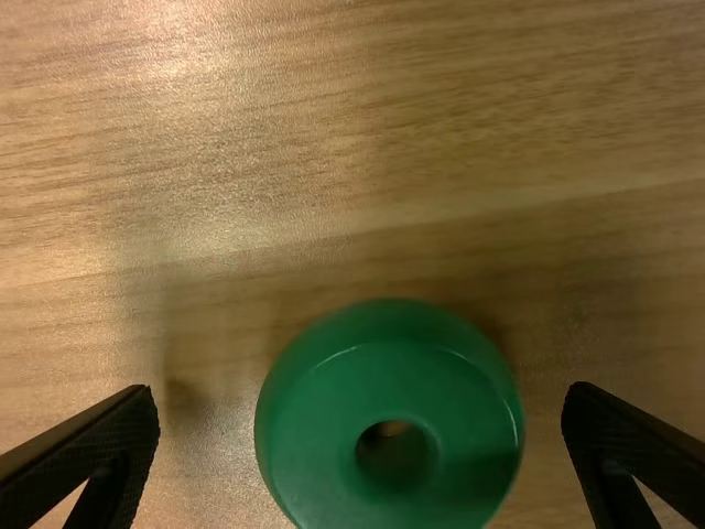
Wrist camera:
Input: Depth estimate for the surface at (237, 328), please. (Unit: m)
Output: 0.100
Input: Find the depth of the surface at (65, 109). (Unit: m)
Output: 0.089
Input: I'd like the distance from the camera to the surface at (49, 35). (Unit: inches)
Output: 3.4
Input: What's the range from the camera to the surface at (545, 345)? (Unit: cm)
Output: 10.3
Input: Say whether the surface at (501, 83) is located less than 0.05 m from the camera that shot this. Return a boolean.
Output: False
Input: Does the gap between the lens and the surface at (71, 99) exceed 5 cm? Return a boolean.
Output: True
